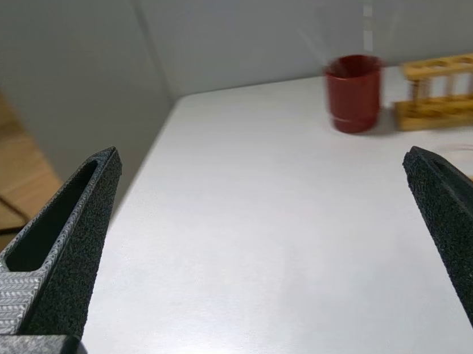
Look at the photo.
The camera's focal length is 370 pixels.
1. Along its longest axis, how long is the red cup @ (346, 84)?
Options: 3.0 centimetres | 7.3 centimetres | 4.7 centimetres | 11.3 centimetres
11.3 centimetres
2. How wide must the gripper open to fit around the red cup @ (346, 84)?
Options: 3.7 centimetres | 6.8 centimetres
6.8 centimetres
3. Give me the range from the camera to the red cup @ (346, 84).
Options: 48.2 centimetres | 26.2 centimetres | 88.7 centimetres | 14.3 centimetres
48.2 centimetres
